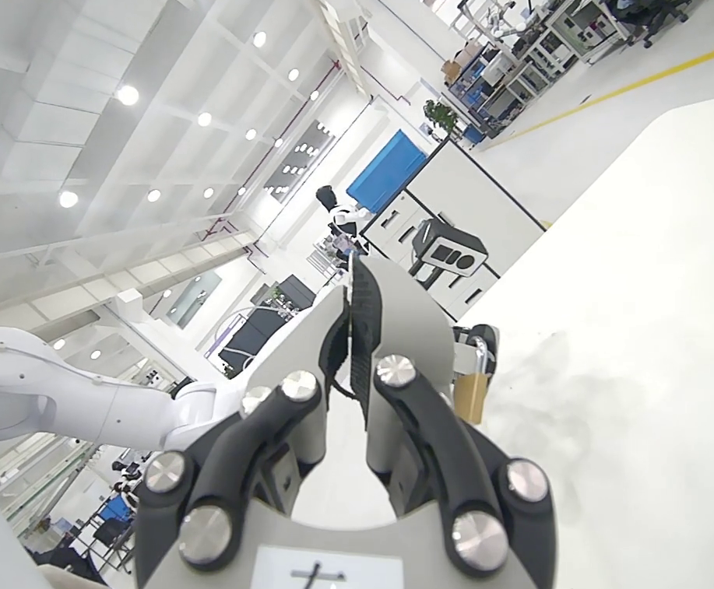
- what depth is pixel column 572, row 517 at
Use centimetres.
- 24 centimetres, roughly.
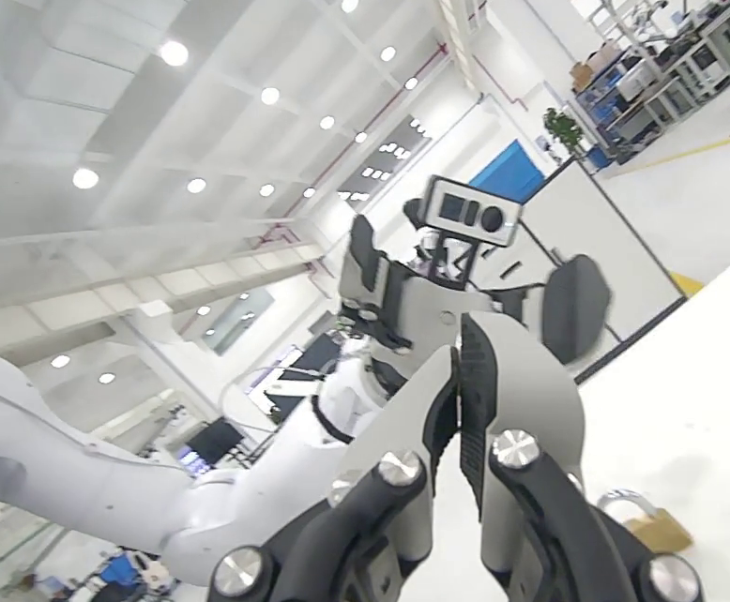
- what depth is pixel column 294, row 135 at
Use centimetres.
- 568 centimetres, roughly.
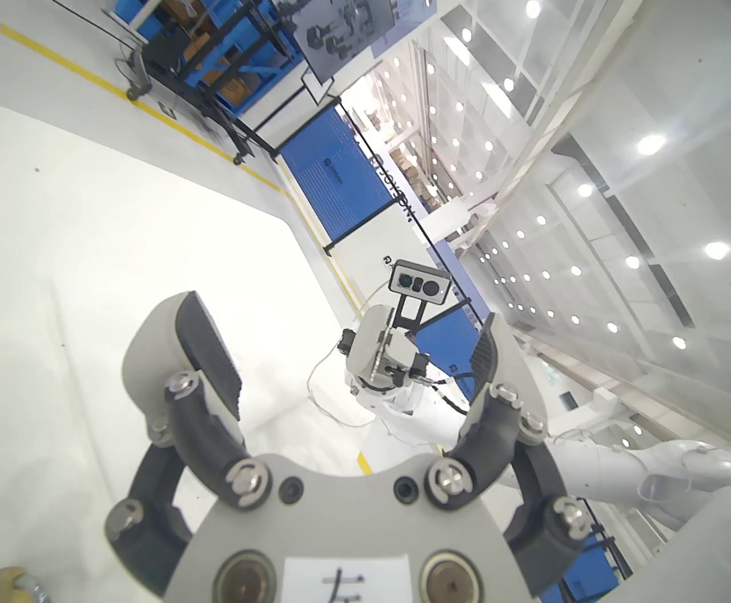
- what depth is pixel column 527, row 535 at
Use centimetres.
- 6 centimetres, roughly.
